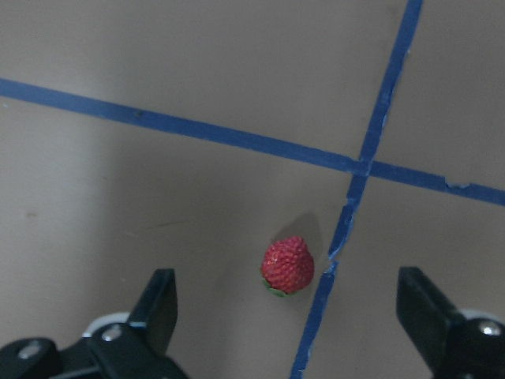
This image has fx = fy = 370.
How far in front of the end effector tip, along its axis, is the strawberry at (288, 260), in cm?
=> Around 5.0cm forward.
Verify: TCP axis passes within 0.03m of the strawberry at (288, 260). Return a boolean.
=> True
